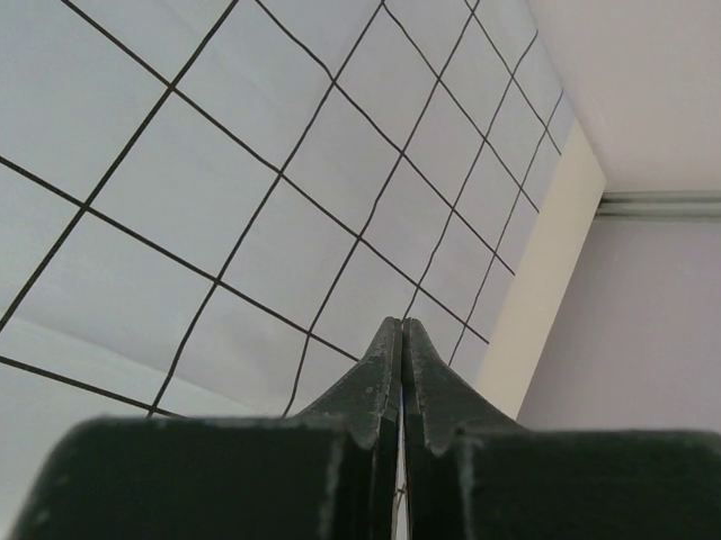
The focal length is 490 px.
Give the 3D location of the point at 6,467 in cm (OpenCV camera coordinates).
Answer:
(-17.0, 9.5, 24.9)

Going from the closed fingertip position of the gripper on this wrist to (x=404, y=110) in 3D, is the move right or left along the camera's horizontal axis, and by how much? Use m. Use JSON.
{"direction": "right", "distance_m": 0.024}

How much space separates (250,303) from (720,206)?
0.586m

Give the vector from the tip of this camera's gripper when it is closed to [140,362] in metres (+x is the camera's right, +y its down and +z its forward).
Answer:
(-0.137, 0.036, 0.139)

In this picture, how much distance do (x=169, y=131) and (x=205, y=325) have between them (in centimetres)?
11.7

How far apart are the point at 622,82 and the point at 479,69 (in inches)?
7.53

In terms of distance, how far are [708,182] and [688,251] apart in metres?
0.090

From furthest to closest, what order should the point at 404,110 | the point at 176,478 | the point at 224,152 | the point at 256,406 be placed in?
1. the point at 404,110
2. the point at 256,406
3. the point at 224,152
4. the point at 176,478

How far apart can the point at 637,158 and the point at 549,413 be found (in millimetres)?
347

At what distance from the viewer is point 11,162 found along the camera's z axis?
24.5 centimetres

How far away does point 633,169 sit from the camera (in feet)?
2.018

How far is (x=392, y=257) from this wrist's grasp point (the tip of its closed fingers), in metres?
0.259

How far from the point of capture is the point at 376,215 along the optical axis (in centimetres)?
39.1

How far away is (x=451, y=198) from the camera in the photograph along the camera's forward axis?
446mm

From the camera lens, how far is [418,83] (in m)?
0.405

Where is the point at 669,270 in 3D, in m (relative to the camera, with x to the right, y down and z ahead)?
(0.394, 0.001, 0.581)

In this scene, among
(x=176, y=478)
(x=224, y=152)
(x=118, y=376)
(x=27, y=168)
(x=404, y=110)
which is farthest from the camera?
(x=404, y=110)

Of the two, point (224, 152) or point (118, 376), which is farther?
point (224, 152)

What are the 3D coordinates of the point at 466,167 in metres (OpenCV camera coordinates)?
(0.102, -0.098, 0.456)

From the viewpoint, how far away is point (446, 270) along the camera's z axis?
1.479ft

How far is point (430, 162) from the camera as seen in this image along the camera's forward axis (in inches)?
16.69

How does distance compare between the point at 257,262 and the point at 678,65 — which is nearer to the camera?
the point at 257,262

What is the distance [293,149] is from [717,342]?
0.503m

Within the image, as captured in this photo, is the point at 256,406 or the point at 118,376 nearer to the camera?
the point at 118,376

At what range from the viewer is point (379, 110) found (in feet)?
1.252

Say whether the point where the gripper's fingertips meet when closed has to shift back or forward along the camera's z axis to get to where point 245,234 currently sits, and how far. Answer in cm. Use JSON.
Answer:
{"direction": "forward", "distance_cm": 17.4}

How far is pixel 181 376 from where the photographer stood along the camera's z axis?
0.303 meters
